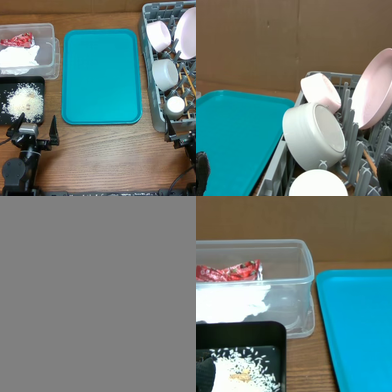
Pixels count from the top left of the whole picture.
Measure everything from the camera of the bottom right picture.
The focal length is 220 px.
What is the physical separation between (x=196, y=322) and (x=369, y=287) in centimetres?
35.8

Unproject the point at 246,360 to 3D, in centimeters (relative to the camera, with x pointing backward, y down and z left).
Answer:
(-31.4, 9.3, 6.6)

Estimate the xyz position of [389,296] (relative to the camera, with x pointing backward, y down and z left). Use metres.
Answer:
(-0.451, 0.006, -0.207)

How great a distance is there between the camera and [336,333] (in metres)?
0.356

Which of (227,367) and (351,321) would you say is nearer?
(227,367)

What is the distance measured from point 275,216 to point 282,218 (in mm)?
17

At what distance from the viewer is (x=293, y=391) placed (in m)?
0.274

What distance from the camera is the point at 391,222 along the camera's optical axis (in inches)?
22.24

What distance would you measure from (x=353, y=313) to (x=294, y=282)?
0.524 feet

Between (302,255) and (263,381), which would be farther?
(302,255)

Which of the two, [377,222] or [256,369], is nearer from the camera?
[256,369]

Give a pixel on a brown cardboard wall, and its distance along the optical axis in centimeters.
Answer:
[304, 208], 54.7 centimeters

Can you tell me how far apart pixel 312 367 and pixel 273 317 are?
9.0 centimetres

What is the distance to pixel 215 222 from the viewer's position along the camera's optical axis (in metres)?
0.570

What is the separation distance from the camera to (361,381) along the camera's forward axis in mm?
277

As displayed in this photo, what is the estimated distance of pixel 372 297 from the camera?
1.468ft

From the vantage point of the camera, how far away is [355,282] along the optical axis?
1.677ft

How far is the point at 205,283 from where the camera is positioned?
0.301m
